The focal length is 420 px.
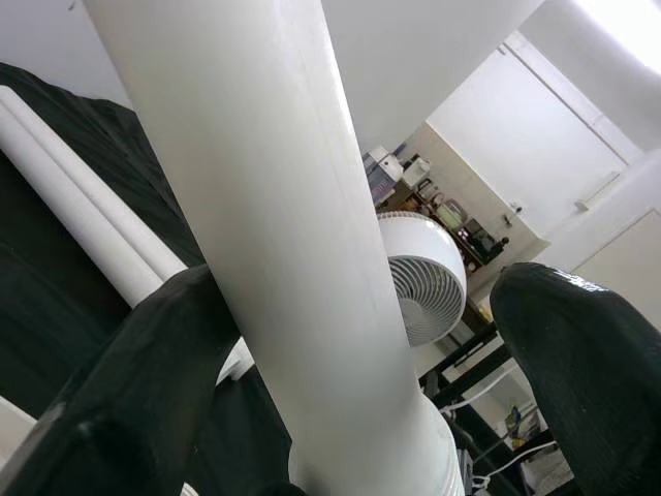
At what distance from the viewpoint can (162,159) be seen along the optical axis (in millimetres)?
72

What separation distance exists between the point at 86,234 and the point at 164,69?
1.150 ft

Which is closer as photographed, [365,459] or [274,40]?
[274,40]

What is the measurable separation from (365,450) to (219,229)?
0.184 feet

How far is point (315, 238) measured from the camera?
0.074 metres

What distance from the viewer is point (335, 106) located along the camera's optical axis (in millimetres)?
74

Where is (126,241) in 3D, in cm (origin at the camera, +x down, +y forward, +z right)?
(-0.5, 38.3, -19.4)

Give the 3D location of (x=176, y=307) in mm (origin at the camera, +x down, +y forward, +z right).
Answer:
(10, 70, -27)

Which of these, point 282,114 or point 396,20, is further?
point 396,20

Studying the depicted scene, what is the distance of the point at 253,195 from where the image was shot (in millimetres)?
70

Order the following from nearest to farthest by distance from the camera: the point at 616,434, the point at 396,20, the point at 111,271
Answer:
the point at 616,434
the point at 111,271
the point at 396,20

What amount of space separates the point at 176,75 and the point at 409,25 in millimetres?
913

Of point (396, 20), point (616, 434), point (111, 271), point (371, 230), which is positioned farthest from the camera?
point (396, 20)

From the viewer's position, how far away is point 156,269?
0.381m

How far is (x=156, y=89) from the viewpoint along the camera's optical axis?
0.065m

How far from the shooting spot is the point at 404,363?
0.091 meters

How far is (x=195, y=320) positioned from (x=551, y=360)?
6.3cm

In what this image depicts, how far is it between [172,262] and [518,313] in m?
0.364

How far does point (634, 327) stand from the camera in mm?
64

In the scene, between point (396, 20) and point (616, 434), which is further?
point (396, 20)

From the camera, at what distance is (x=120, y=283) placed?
35.2 cm

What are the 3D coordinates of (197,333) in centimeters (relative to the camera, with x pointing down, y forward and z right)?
(1.5, 7.0, -2.3)

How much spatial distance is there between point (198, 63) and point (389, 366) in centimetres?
6.7
